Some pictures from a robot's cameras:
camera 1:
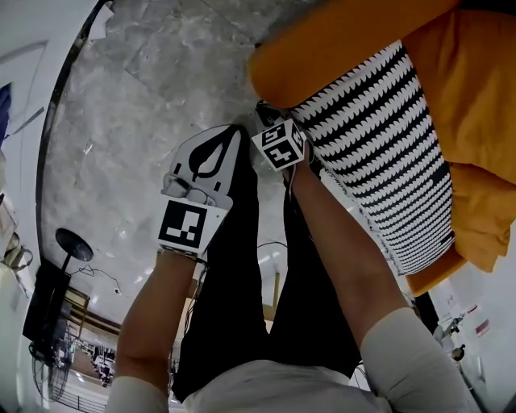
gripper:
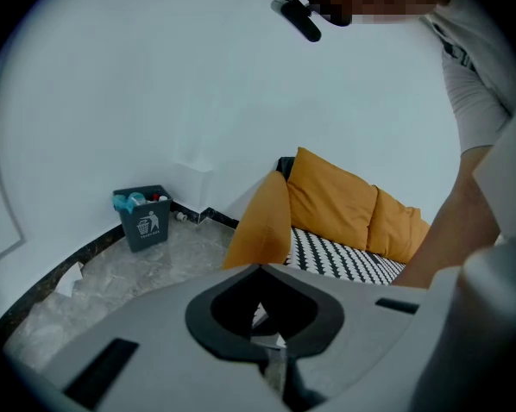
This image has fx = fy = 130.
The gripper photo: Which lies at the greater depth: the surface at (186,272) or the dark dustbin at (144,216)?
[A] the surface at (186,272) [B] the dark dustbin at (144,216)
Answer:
[A]
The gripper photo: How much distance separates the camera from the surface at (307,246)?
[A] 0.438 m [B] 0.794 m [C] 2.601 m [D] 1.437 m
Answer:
[A]
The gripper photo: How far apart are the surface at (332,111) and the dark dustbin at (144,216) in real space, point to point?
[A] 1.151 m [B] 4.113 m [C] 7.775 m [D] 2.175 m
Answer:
[A]
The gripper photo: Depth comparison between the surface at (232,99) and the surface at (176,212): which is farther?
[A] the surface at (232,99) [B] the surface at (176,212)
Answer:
[B]
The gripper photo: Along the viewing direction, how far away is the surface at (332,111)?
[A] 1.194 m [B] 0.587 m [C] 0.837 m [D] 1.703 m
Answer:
[B]
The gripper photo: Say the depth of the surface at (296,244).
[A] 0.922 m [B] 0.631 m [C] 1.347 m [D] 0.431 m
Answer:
[D]
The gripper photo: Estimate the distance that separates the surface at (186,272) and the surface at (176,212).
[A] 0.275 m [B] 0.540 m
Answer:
[B]
